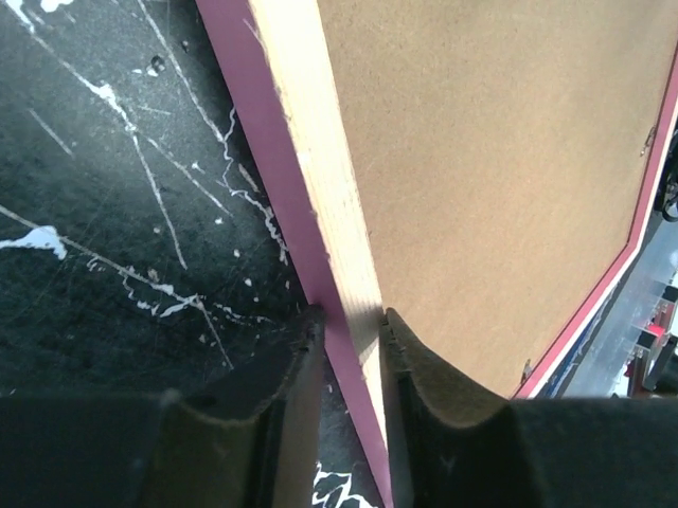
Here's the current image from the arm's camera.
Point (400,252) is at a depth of 6.6 inches.
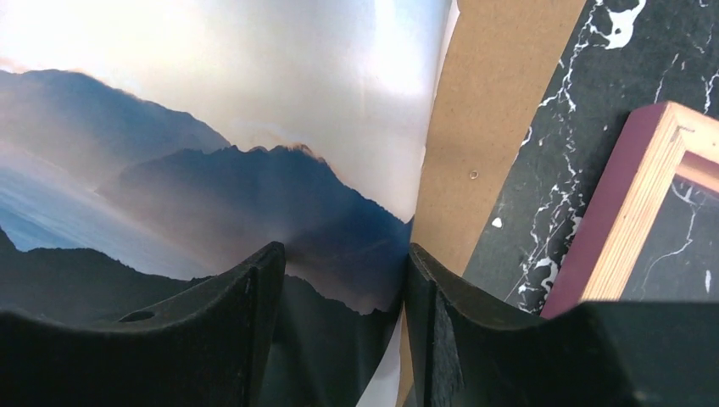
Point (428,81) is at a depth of 6.1 inches.
